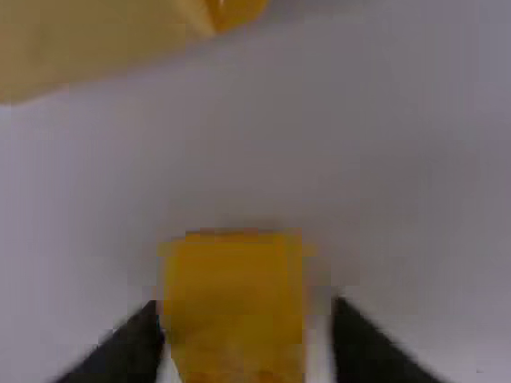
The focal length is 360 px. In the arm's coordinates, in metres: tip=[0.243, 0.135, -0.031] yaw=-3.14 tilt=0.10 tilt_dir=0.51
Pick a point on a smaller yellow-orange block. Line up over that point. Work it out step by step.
Smaller yellow-orange block: pixel (236, 287)
Where the gripper would land: (247, 318)
Gap right in the picture ~ -0.002 m
Gap up in the picture ~ 0.022 m
Picture right, in the arm's axes = (cos(yaw), sin(yaw)) = (cos(-3.14), sin(-3.14)) = (-1.000, -0.002)
Picture up, in the arm's axes = (-sin(yaw), cos(yaw)) = (0.002, -1.000)
Move = gap right * picture right + gap up * picture up = -0.002 * (-1.000, -0.002) + 0.022 * (0.002, -1.000) = (0.002, -0.022) m
Target = tip + move = (0.243, 0.135) + (0.002, -0.022) = (0.245, 0.113) m
Length of the move = sqrt(0.002**2 + (-0.022)**2) = 0.022 m
Lined up before the move (within 0.02 m)? 0.022 >= 0.02, so no
